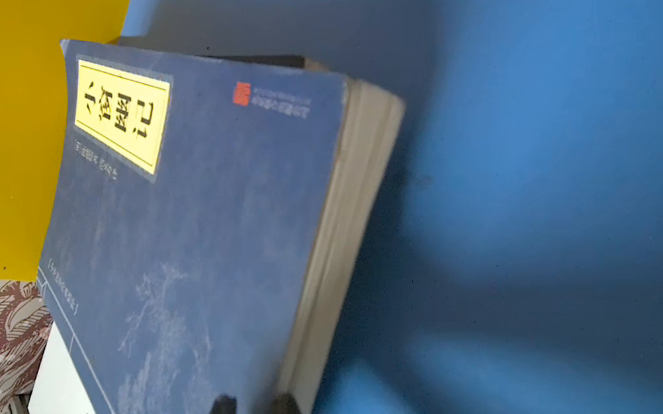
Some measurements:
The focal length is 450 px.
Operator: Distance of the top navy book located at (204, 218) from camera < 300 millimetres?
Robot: yes
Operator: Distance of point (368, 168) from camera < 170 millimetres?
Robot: yes
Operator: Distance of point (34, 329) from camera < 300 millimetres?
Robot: no
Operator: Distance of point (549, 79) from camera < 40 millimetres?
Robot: no
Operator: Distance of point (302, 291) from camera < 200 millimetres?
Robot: yes
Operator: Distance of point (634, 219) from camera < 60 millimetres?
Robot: no
